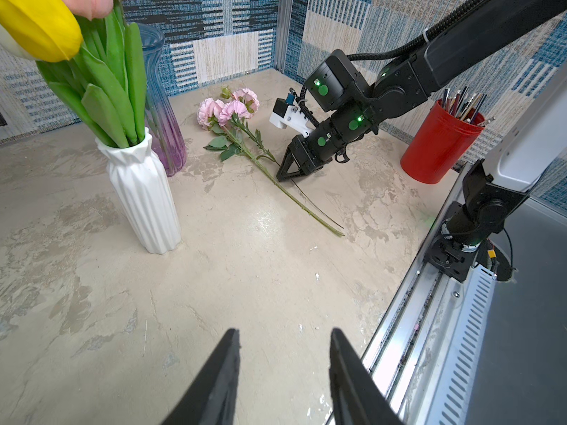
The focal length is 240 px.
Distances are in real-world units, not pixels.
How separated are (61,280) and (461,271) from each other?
630mm

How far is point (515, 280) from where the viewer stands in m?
0.439

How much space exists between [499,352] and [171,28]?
925 mm

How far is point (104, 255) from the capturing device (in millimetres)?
363

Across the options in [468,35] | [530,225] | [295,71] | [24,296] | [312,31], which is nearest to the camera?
[468,35]

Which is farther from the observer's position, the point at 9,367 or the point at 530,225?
the point at 530,225

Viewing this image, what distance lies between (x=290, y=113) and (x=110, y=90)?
0.992ft

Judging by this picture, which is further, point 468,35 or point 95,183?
point 95,183

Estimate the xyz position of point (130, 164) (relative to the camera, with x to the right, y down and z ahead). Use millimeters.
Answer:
(-165, -49, 257)

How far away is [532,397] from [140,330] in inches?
20.76

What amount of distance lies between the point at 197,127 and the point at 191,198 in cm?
22.8

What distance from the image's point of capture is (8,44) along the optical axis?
14.7cm

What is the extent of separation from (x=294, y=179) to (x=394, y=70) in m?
0.267

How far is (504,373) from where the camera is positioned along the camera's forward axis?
33.8 centimetres

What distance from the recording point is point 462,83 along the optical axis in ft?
1.929

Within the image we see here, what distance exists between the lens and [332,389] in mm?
95

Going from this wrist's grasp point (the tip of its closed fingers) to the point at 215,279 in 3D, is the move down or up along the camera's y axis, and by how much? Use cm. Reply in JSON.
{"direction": "down", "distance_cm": 4.6}

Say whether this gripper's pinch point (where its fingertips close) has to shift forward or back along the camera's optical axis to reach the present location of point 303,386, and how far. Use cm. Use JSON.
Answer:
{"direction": "forward", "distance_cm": 20.0}

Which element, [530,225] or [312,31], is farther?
[312,31]

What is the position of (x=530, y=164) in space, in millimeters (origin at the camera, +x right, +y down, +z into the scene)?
(334, -61, 315)

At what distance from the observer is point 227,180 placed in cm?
49.5

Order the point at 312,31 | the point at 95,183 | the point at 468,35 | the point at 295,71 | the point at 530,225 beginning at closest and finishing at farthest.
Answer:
the point at 468,35
the point at 95,183
the point at 530,225
the point at 312,31
the point at 295,71

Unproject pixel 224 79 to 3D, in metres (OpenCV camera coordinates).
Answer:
(-0.201, -0.429, 0.807)

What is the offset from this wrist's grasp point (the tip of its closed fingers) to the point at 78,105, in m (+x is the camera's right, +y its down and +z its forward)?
(-0.170, -0.131, 0.100)

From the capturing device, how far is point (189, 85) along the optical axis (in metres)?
0.727

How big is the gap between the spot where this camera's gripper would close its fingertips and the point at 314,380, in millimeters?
256

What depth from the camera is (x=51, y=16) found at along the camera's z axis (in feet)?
0.429
